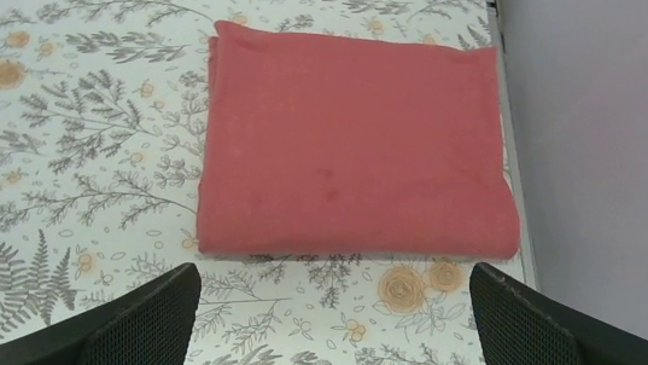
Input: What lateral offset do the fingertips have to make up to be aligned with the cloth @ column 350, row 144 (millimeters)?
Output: right: 11 mm
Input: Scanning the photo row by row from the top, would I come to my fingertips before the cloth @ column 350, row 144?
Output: no
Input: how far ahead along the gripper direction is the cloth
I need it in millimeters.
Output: ~223 mm
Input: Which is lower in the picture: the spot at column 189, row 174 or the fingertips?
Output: the fingertips
